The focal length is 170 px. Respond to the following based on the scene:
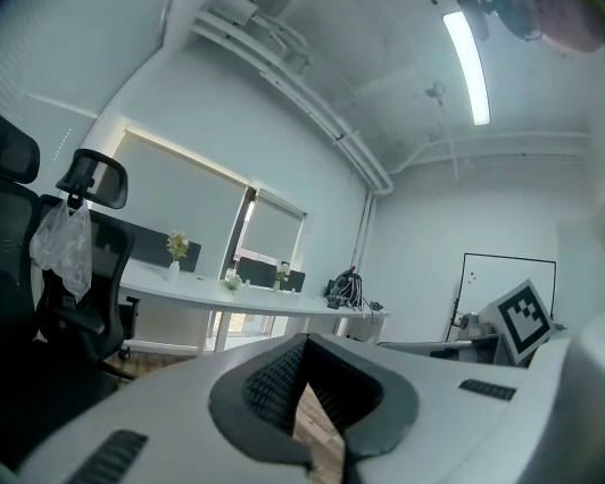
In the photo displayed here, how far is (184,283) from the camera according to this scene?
93.2 centimetres

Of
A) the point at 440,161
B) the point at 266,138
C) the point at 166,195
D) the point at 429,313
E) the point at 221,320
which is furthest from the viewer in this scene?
the point at 440,161

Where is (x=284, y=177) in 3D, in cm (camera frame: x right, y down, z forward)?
(-19.4, -71.0, 183.6)

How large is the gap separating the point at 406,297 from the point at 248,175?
2602mm

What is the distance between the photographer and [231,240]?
170.1 cm

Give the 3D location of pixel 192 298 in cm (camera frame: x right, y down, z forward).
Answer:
(-55.2, 27.8, 75.3)

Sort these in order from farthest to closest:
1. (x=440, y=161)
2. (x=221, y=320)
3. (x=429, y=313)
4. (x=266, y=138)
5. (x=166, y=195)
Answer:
(x=440, y=161)
(x=429, y=313)
(x=266, y=138)
(x=166, y=195)
(x=221, y=320)

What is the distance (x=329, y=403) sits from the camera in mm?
72

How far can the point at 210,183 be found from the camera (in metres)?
1.460

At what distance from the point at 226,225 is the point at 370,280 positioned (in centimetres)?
233.8

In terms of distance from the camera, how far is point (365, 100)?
202.7 centimetres

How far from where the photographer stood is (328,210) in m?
2.300

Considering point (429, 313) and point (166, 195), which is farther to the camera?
point (429, 313)

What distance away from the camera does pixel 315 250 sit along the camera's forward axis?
2.176 meters

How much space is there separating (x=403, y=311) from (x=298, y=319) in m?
1.546

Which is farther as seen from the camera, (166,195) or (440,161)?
(440,161)

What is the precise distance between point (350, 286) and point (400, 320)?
1.137 metres

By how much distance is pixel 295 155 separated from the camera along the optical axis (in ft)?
6.295

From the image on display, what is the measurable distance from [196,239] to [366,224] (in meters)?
2.566

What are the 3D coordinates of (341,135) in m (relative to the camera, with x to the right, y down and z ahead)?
(0.497, -1.371, 1.997)

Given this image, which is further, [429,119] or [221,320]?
[429,119]

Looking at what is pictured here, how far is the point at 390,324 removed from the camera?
7.390 ft

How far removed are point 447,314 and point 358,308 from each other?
1.318m
